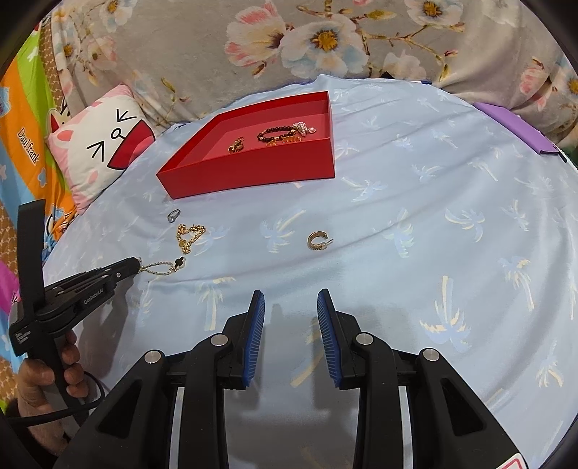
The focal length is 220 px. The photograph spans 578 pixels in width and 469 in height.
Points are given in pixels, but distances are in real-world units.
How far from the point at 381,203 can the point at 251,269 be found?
0.134m

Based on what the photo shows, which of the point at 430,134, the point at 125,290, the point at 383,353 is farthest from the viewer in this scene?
the point at 430,134

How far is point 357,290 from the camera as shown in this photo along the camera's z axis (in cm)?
14.9

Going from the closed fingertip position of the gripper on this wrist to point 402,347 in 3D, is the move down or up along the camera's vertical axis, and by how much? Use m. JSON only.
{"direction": "down", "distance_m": 0.029}

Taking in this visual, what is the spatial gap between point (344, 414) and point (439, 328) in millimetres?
81

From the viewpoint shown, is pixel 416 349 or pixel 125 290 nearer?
pixel 416 349

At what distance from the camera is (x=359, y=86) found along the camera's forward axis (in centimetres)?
40.7

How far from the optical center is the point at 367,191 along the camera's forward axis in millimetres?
215

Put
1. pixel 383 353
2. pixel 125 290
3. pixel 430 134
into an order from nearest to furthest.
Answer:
pixel 383 353, pixel 125 290, pixel 430 134

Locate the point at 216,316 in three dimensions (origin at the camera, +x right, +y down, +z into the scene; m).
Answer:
(-0.057, 0.057, 0.159)

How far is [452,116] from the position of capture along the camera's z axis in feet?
1.017

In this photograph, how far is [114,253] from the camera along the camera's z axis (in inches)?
9.98

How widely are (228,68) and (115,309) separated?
2.065ft

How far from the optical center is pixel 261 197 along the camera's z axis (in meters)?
0.248

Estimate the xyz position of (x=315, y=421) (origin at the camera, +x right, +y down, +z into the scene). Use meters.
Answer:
(0.015, 0.103, 0.099)

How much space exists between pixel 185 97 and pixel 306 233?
0.660 metres

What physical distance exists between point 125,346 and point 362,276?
22.2cm

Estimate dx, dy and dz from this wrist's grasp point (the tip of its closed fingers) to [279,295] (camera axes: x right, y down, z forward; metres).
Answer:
(-0.009, 0.002, 0.031)

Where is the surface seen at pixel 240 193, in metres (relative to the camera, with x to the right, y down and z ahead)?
(-0.060, -0.059, 0.262)

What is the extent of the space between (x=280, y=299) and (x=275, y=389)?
6.4cm

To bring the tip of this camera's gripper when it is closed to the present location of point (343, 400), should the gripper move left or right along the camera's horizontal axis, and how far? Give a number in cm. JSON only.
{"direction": "right", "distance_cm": 3.0}

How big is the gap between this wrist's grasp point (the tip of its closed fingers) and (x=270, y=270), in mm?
52

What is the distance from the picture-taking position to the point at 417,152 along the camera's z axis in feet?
0.816

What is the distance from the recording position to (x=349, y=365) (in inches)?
2.67

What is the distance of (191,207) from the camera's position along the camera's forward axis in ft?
0.889

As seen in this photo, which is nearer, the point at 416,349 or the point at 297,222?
the point at 416,349

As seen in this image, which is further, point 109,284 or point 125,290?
point 125,290
